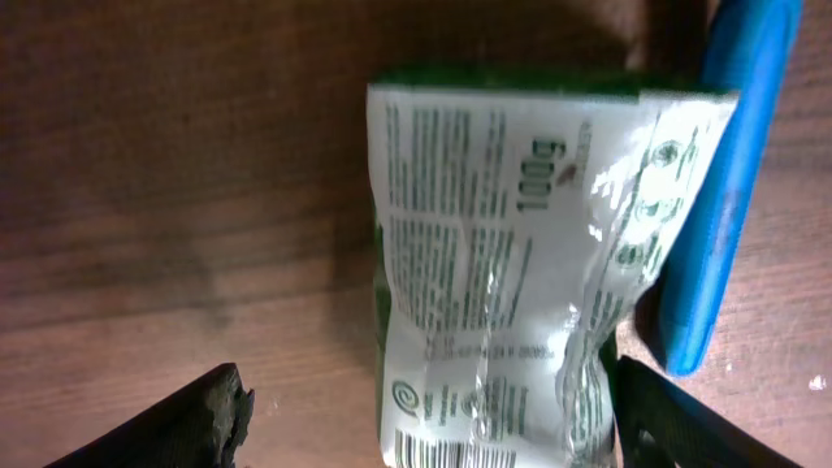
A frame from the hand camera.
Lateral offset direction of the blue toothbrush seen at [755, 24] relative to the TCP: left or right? right
